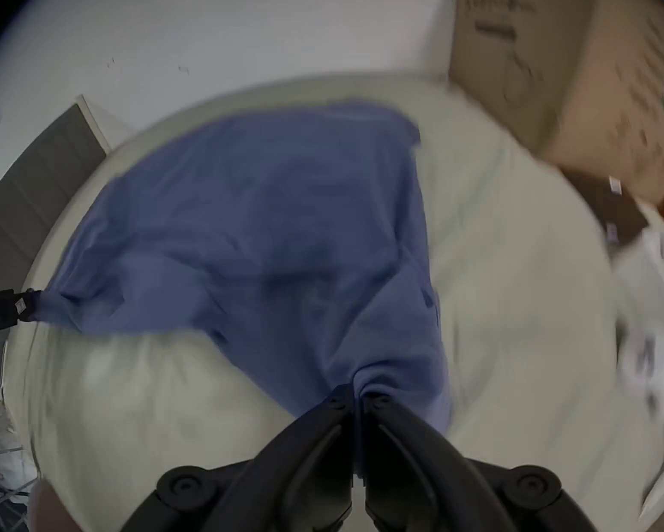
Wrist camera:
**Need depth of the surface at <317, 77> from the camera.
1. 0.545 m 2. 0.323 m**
1

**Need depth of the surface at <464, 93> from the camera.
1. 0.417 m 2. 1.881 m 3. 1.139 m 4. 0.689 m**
1

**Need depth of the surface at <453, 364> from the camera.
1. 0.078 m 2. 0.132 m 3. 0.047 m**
2

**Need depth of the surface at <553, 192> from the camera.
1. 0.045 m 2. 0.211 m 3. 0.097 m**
2

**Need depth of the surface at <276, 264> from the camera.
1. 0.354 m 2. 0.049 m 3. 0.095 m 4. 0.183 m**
4

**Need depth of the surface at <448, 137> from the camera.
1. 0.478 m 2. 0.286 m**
2

